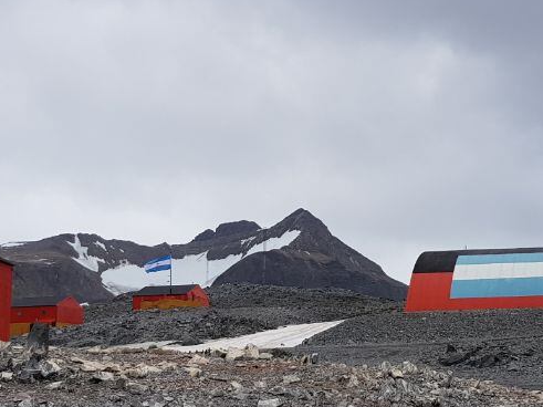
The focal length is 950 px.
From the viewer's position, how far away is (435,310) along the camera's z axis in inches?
2065

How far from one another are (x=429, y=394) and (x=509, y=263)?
38.9 metres

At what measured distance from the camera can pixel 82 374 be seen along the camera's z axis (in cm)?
1628

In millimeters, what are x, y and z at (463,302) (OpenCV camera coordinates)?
(10506, 5440, 52093)

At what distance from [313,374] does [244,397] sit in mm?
2530

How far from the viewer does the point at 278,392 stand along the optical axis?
628 inches

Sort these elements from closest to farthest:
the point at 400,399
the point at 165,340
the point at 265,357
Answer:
the point at 400,399, the point at 265,357, the point at 165,340

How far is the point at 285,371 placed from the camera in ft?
60.1

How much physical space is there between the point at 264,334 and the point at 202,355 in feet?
99.1

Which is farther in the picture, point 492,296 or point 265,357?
point 492,296

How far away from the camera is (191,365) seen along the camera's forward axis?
61.5 feet

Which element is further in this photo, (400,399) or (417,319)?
(417,319)

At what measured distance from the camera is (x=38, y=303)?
67849mm

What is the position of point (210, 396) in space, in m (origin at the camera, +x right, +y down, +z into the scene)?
(-1.00, 3.19, 15.56)

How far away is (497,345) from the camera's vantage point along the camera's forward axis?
36.3m

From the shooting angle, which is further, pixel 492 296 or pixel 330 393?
pixel 492 296

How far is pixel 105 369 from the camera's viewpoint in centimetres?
1719

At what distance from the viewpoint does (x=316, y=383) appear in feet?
54.9

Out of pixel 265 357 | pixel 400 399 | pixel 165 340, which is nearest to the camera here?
pixel 400 399

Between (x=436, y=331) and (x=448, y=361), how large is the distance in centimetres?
1018

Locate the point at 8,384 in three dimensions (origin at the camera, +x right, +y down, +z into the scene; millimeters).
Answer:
(-4443, 3056, 15838)

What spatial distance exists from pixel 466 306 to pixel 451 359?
1736cm

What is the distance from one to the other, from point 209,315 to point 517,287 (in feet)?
56.3
